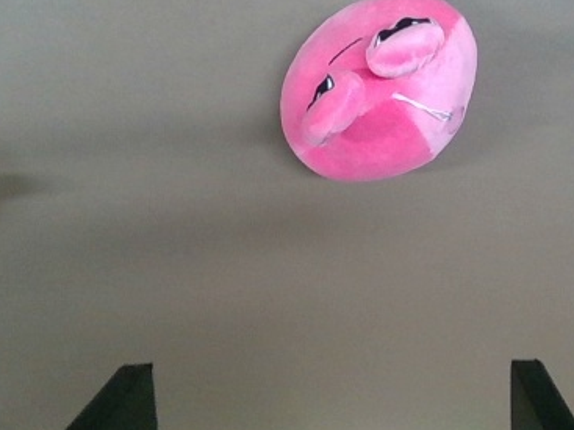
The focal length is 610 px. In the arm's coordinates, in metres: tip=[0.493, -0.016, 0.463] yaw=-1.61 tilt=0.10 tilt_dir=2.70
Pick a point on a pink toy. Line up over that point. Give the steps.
Pink toy: at (379, 88)
Spot straight below the gripper: (372, 141)
Gap right in the image ≈ 0.006 m
Gap up in the image ≈ 0.045 m
Image right, in the arm's axes = (cos(yaw), sin(yaw)) = (cos(-1.61), sin(-1.61)) = (-0.039, -0.999)
Image up, in the arm's axes = (-sin(yaw), cos(yaw)) = (0.999, -0.039)
Move = gap right * image right + gap up * image up = 0.006 * (-0.039, -0.999) + 0.045 * (0.999, -0.039) = (0.045, -0.008) m
New position = tip + move = (0.493, -0.016) + (0.045, -0.008) = (0.538, -0.024) m
Length of the move = sqrt(0.045^2 + (-0.008)^2) = 0.046 m
Lined up already (within 0.02 m)? 0.046 >= 0.02, so no
